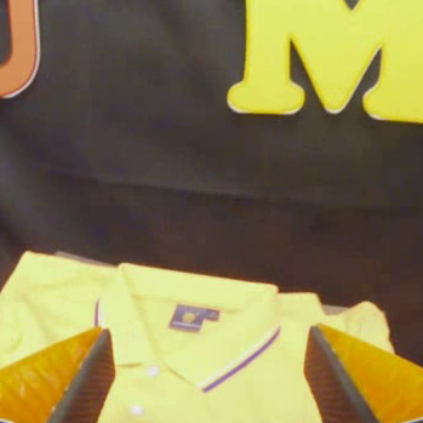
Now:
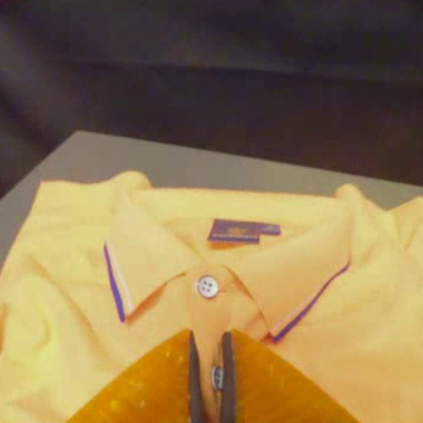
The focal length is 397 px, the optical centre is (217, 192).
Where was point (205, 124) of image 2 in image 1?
[175, 238]
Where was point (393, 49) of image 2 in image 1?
[345, 171]
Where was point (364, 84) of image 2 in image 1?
[319, 204]
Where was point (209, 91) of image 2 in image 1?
[179, 209]
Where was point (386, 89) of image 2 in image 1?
[339, 207]
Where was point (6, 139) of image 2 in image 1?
out of view
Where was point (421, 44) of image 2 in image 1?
[371, 165]
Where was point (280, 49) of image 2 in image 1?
[245, 173]
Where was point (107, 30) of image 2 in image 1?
[92, 146]
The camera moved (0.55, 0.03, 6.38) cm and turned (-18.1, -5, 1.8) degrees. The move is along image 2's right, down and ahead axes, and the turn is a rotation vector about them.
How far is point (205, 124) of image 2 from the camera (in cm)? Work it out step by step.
Same point in image 1: (175, 238)
Lens distortion: too large to triangulate
Depth by eye ≈ 68.2 cm
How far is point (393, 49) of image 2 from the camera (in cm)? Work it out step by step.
Same point in image 1: (345, 171)
Lens distortion: too large to triangulate
Depth by eye ≈ 49.8 cm
